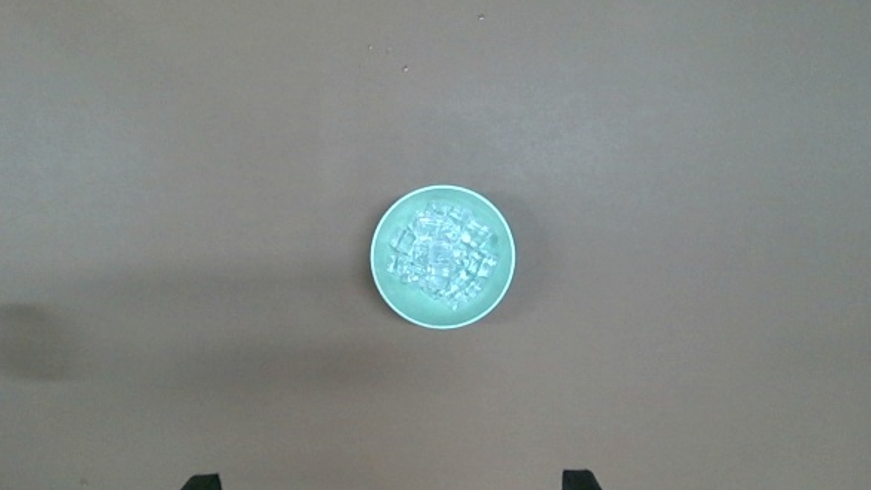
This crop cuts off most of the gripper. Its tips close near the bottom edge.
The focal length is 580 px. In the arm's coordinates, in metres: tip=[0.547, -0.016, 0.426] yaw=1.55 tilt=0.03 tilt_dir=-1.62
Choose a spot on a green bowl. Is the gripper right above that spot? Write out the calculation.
Green bowl: pixel (405, 299)
Where the gripper would land: (427, 285)
Gap right in the picture ~ -0.021 m
Gap up in the picture ~ -0.012 m
Picture right, in the arm's axes = (cos(yaw), sin(yaw)) = (cos(1.55), sin(1.55)) = (0.021, 1.000)
Picture up, in the arm's axes = (-sin(yaw), cos(yaw)) = (-1.000, 0.021)
Move = gap right * picture right + gap up * picture up = -0.021 * (0.021, 1.000) + (-0.012) * (-1.000, 0.021) = (0.012, -0.021) m
New position = tip + move = (0.547, -0.016) + (0.012, -0.021) = (0.559, -0.037) m
Distance to move = sqrt(0.012**2 + (-0.021)**2) = 0.024 m
Lined up (within 0.02 m)? 0.024 >= 0.02, so no
